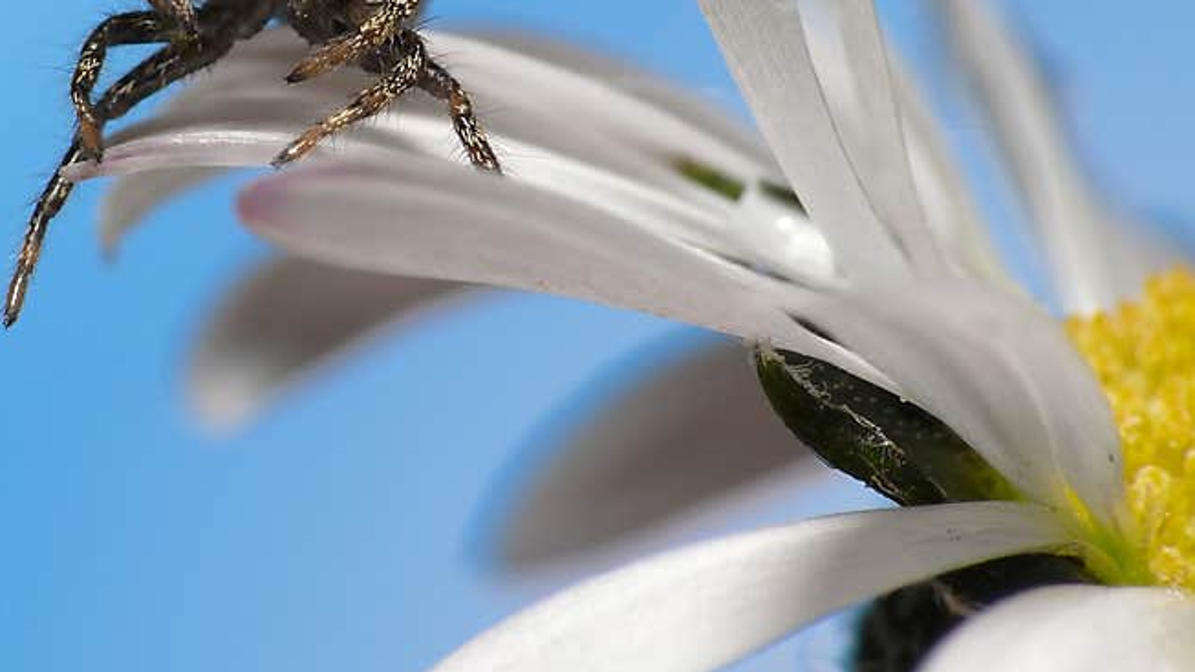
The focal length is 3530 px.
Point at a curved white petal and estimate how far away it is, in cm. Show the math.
Position in the image: (533, 140)
Opposite edges: (72, 167), (818, 233)
Apparent size = sqrt((818 - 72)^2 + (233 - 167)^2) = 749 px
Physical size: about 1.2 cm
Depth = focal length * physical size / apparent size = 3530 * 1.2 / 749 = 5.7 cm
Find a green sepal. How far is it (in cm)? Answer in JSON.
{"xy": [875, 433], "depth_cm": 4.6}
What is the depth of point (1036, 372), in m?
0.045
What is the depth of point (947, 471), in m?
0.046
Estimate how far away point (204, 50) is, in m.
0.052
